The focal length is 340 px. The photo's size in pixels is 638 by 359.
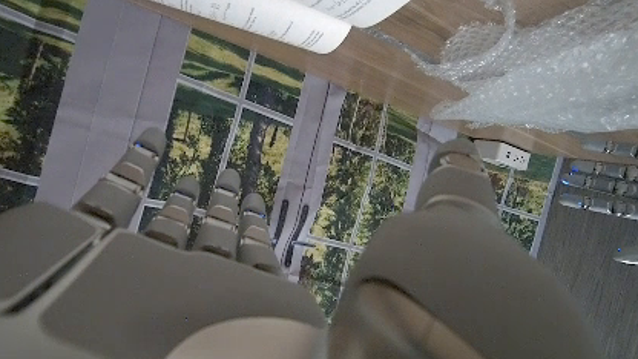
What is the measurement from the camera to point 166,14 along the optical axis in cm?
50.1

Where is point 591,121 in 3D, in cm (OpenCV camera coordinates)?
(20.5, -4.2, 29.6)

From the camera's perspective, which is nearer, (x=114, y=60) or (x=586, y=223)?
(x=114, y=60)

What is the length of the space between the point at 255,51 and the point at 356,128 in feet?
0.89

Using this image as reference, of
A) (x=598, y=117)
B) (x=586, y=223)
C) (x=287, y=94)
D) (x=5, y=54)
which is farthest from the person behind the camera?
(x=586, y=223)

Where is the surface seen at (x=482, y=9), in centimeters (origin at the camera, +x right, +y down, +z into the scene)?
(13.4, -13.3, 30.9)

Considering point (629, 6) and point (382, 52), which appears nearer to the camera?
point (629, 6)

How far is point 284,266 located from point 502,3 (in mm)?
544

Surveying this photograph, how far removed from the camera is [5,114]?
41.4cm

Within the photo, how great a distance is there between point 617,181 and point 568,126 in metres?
0.25

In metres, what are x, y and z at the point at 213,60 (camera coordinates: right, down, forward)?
(-0.184, -0.190, 0.561)

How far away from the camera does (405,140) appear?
83.4 centimetres

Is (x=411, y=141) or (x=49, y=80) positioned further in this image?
(x=411, y=141)

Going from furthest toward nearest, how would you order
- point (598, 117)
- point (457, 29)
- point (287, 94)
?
point (287, 94) > point (457, 29) > point (598, 117)

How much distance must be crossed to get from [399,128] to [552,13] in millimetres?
526

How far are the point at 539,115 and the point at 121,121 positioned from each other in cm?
52.8

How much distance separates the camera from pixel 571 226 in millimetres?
1994

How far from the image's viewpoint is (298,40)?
13.26 inches

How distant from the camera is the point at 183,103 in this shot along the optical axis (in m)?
0.54

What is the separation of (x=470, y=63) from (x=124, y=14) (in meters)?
0.47

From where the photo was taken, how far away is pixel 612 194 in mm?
503

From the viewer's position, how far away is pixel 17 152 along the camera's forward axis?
16.77 inches

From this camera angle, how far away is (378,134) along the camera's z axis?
2.578 ft
